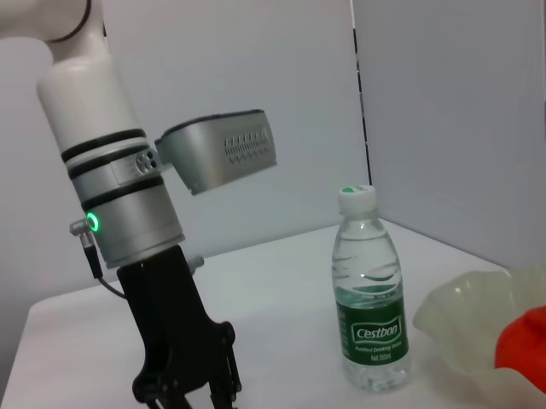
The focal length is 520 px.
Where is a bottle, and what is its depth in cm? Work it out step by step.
Location: (369, 297)
Edges: (357, 187), (379, 391)
Size in pixels = sqrt((379 - 357)^2 + (391 - 187)^2) = 205 px
Actual size: about 18.0 cm
Distance = focal length * actual size / size in pixels = 520 * 18.0 / 205 = 45.7 cm
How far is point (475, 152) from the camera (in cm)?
67.1
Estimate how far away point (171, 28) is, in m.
0.798
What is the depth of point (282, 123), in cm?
88.6
